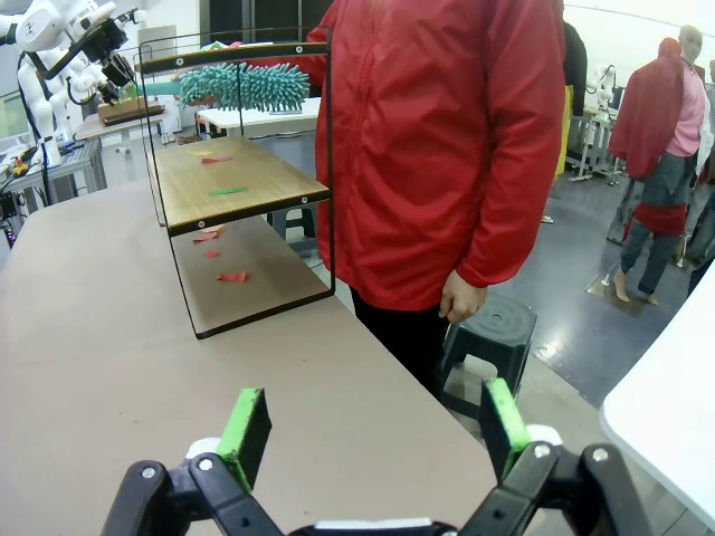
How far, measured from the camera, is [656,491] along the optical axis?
1.027 metres

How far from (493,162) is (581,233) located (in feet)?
9.286

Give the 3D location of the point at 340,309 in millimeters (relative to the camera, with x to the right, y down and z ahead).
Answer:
(-26, 42, 559)

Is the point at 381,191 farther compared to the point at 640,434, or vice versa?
the point at 381,191

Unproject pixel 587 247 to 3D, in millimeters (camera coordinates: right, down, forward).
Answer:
(1697, -243, 2651)

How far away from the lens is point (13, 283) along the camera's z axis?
1.922ft

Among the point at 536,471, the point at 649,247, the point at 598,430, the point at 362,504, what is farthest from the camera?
the point at 649,247

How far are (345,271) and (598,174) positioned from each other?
4839mm

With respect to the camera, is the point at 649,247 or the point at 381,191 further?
the point at 649,247

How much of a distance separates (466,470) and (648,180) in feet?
7.073

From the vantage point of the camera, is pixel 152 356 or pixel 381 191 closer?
pixel 152 356

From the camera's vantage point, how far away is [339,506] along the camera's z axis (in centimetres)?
31.8

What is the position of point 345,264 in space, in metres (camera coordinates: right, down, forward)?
(-0.023, -0.028, 0.712)

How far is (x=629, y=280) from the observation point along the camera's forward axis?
7.458 ft

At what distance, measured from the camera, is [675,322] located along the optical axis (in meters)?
0.534

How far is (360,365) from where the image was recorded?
467 millimetres

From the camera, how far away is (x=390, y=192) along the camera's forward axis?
1.901 feet

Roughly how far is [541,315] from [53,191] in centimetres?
303.0

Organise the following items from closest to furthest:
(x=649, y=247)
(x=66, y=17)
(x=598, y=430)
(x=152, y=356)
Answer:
(x=152, y=356), (x=66, y=17), (x=598, y=430), (x=649, y=247)

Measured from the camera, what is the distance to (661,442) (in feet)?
1.127

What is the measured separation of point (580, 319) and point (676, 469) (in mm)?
1828

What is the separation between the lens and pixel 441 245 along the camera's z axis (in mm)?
592

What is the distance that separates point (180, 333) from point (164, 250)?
25.5cm
